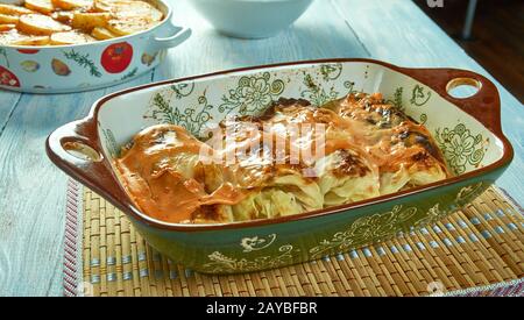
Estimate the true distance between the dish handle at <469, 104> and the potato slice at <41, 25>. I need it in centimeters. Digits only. 40.6
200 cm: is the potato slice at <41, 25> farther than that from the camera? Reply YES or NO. NO
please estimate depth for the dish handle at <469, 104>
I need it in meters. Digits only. 0.681
